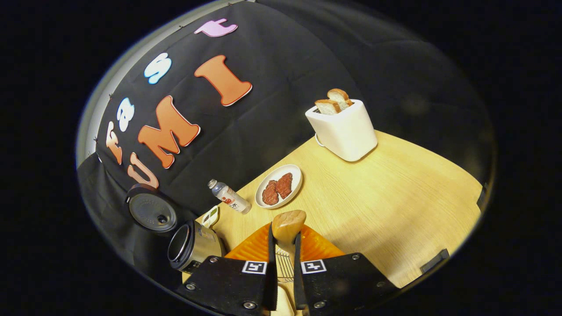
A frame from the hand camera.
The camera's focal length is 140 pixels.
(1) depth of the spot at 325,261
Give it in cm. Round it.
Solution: 6 cm.
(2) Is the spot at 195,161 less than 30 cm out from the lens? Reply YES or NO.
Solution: NO.
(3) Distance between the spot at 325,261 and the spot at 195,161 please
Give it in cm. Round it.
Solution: 76 cm.
